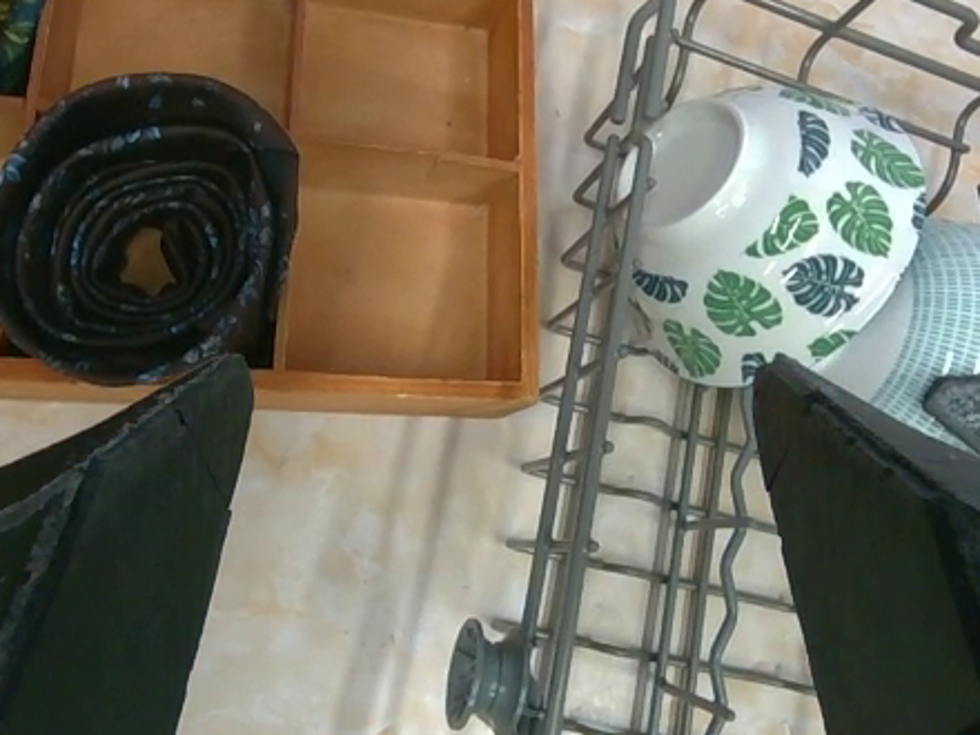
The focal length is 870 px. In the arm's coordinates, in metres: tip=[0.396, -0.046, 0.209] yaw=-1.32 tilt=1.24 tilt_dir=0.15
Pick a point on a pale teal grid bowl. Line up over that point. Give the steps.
Pale teal grid bowl: at (967, 312)
Where the gripper would land: (366, 492)
Error right in the picture ~ 0.175 m
Error up in the picture ~ 0.050 m
Picture right, in the arm's axes = (cos(yaw), sin(yaw)) = (cos(-1.32), sin(-1.32)) = (0.248, -0.969)
Picture up, in the arm's axes = (-sin(yaw), cos(yaw)) = (0.969, 0.248)
Move = error right * picture right + error up * picture up = 0.175 * (0.248, -0.969) + 0.050 * (0.969, 0.248) = (0.092, -0.157) m
Target = tip + move = (0.396, -0.046) + (0.092, -0.157) = (0.488, -0.203) m
Length of the move = sqrt(0.092**2 + (-0.157)**2) = 0.182 m
Lined up already (within 0.02 m)? 0.182 >= 0.02, so no
